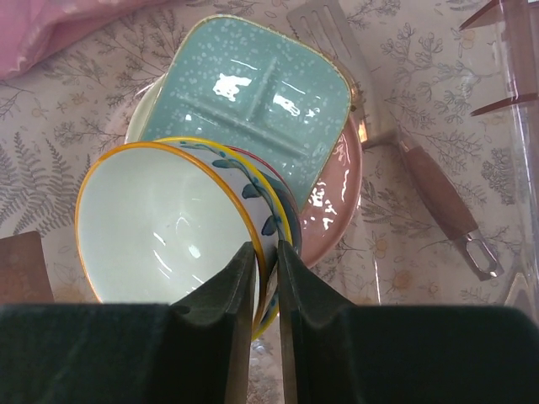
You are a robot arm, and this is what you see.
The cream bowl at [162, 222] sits 8 centimetres from the gripper's fingertips.
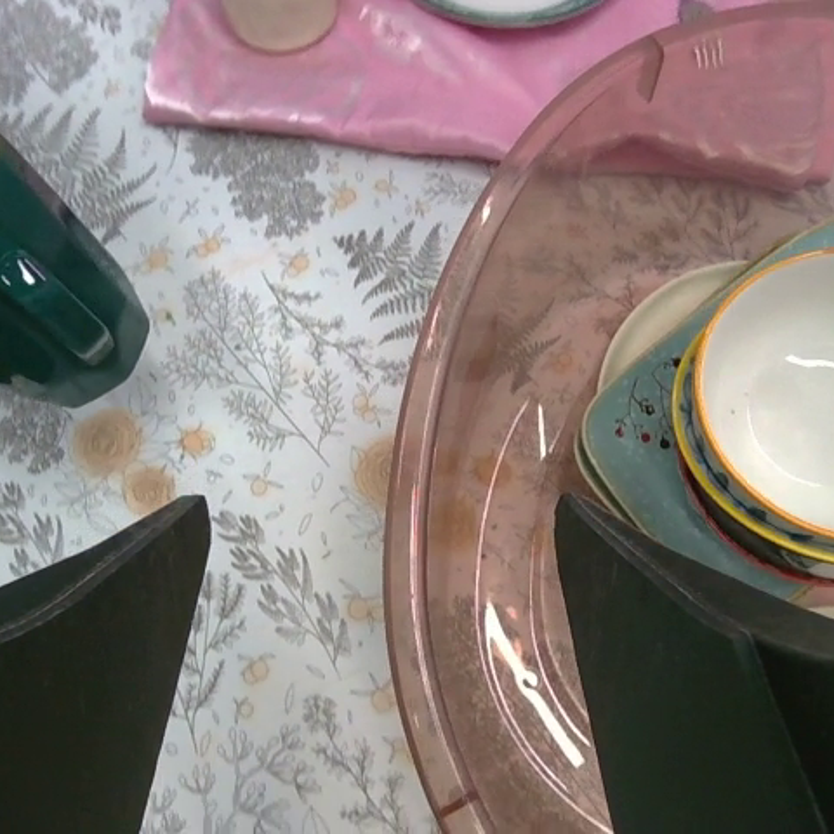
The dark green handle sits 18 centimetres from the gripper's fingertips.
